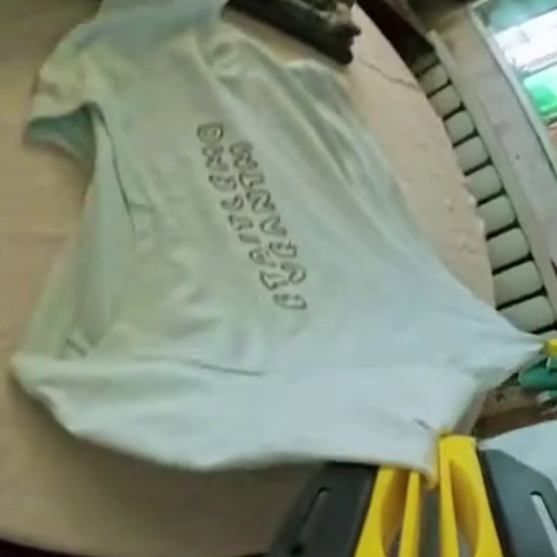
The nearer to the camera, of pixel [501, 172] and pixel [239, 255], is pixel [239, 255].
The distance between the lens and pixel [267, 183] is 0.40 m.
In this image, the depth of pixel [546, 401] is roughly 1.00 m.
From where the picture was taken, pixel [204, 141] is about 0.38 m away.
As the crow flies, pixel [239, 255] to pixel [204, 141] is 0.12 m.
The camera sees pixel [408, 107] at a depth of 0.87 m.
